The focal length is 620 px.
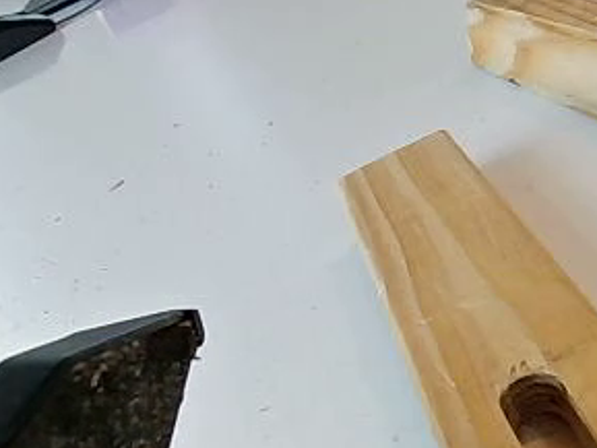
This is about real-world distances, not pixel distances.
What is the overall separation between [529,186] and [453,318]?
0.221 ft

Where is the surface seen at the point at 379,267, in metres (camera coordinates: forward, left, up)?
(0.139, -0.018, -0.010)

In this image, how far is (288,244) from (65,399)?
0.13 metres

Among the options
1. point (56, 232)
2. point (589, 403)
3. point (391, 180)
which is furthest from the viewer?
point (56, 232)

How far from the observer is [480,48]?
0.23m

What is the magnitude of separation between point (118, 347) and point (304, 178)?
0.15 m

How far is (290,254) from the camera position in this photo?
19.3 centimetres

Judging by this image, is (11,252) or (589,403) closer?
(589,403)

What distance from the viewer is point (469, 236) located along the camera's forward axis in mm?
136

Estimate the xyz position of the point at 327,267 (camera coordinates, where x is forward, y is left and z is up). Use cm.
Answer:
(18.0, -0.8, -1.3)

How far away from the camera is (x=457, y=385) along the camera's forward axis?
0.10 metres

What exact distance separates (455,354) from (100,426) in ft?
0.21

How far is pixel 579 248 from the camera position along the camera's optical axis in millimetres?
141

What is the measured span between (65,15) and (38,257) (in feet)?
1.65

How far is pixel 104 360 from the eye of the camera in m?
0.08

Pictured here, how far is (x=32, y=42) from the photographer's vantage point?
65.7cm

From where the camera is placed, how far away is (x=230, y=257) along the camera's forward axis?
20.7cm

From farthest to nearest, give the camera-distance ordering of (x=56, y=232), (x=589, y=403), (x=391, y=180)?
(x=56, y=232) → (x=391, y=180) → (x=589, y=403)

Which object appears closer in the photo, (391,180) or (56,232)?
(391,180)

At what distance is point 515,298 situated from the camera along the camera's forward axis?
116 millimetres

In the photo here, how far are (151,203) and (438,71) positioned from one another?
126 mm

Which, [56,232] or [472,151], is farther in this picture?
[56,232]

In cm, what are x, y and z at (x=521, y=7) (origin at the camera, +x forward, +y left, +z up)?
(20.4, -7.3, 7.1)
